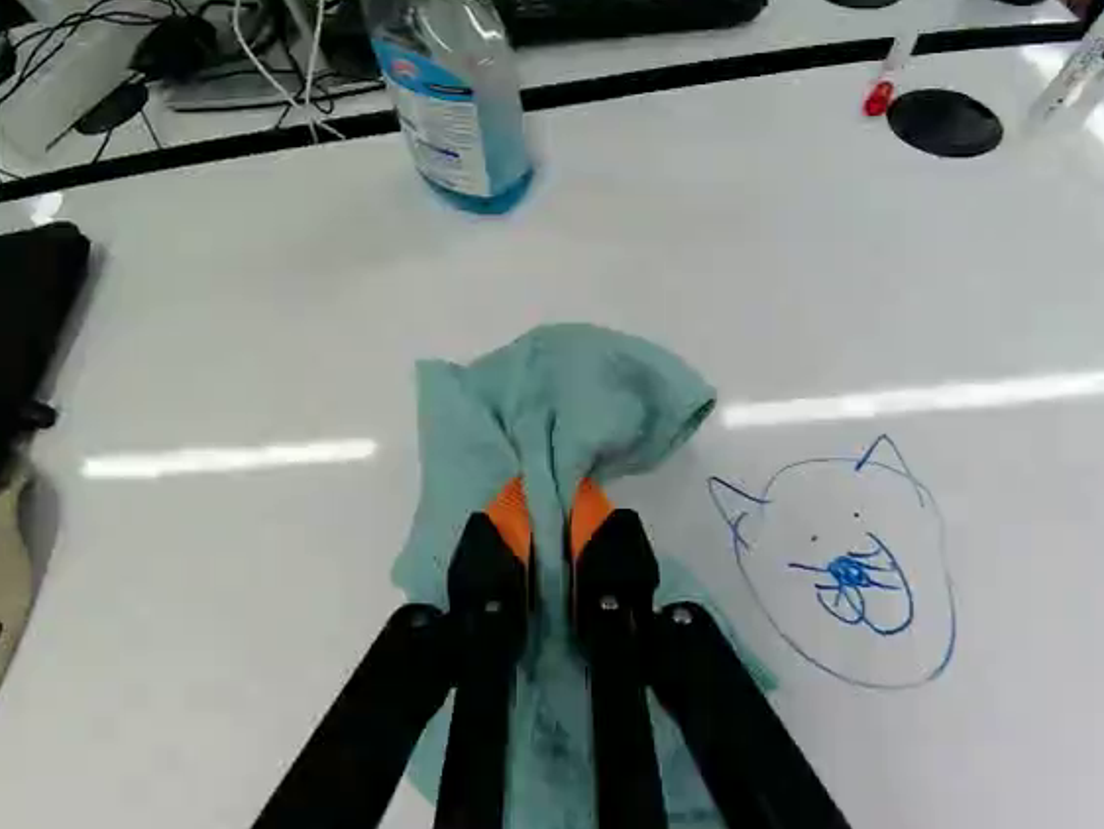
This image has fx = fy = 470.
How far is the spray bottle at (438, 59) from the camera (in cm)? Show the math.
Physical size ≈ 9.0 cm
Opposite edges: (384, 79), (505, 37)
Size in pixels = √((505 − 384)² + (79 − 37)²) = 128 px
Distance = focal length × physical size ÷ size in pixels = 470 × 9.0 ÷ 128 = 33.0 cm
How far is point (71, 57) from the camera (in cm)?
48.5
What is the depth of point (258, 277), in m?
0.383
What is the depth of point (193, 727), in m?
0.245
